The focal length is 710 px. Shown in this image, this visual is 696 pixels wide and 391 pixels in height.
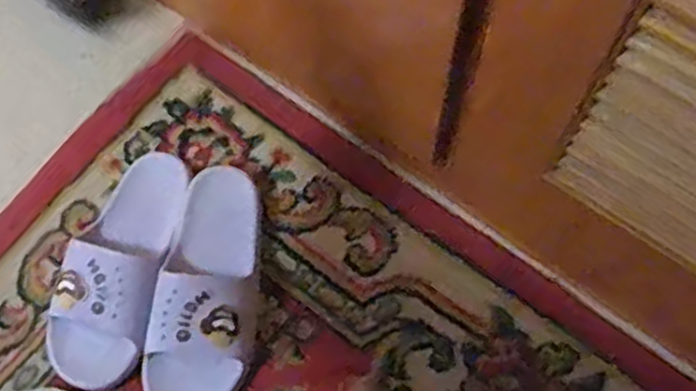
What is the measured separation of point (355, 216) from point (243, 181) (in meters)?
0.135

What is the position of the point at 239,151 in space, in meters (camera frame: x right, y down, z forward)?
(-0.131, -0.053, 0.853)

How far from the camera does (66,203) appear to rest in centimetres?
82.5

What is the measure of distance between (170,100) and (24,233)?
9.03 inches

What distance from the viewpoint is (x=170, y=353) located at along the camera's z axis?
719mm

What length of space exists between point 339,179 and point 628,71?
0.429 metres

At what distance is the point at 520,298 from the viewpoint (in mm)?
769

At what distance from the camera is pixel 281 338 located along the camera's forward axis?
0.762m

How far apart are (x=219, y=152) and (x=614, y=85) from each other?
0.507 meters

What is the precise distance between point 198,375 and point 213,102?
1.096ft

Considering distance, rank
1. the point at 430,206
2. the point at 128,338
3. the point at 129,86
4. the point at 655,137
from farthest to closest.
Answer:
the point at 129,86, the point at 430,206, the point at 128,338, the point at 655,137

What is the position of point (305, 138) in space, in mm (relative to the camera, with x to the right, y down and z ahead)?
(-51, -68, 851)

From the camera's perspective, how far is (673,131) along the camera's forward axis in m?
0.474

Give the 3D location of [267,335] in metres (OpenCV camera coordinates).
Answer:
(-0.087, 0.152, 0.765)

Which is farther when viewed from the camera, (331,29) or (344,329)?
(331,29)

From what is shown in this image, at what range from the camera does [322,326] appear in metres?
0.769

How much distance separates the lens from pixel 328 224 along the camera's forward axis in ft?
2.686

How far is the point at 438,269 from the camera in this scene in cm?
78.7

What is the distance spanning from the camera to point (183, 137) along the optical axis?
0.858 m

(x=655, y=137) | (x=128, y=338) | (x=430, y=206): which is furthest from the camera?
(x=430, y=206)

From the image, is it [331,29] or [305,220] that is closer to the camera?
[305,220]

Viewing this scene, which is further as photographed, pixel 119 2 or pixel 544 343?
pixel 119 2

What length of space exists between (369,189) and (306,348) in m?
0.196
